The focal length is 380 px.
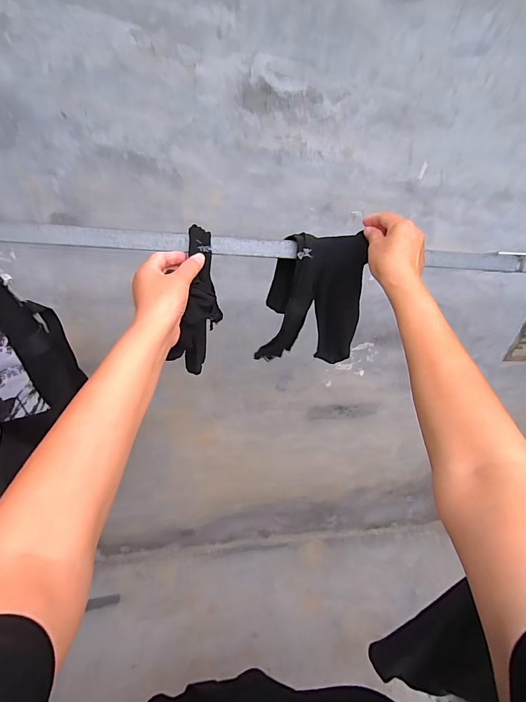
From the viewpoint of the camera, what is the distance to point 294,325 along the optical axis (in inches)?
22.86

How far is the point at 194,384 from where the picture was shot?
1025 mm

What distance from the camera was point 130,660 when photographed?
1.23 metres

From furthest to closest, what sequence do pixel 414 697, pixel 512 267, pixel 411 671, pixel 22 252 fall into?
pixel 414 697 > pixel 411 671 > pixel 22 252 > pixel 512 267

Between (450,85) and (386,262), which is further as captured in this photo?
(450,85)

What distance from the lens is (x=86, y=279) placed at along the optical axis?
81.5cm

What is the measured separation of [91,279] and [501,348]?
1109 millimetres

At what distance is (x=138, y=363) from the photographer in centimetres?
36.7

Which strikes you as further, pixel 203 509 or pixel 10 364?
pixel 203 509

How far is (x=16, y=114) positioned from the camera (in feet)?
2.05

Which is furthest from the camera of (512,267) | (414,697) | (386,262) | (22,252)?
(414,697)

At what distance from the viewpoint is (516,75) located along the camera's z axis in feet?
2.23

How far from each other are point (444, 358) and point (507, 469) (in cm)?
11.6

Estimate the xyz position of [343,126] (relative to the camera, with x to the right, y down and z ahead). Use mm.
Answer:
(151, -414, 697)

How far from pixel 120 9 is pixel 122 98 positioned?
0.367 feet

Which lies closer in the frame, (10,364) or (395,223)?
(395,223)

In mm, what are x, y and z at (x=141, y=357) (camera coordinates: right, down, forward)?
(-116, 7, 370)

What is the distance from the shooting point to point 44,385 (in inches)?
25.69

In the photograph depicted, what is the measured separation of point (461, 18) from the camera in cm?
62.5

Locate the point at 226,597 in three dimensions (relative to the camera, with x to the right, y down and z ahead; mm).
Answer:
(-131, 908, 1401)

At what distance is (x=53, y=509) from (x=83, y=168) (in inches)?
24.09

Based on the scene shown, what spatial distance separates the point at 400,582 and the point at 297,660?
51.4 cm

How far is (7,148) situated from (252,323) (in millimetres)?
553
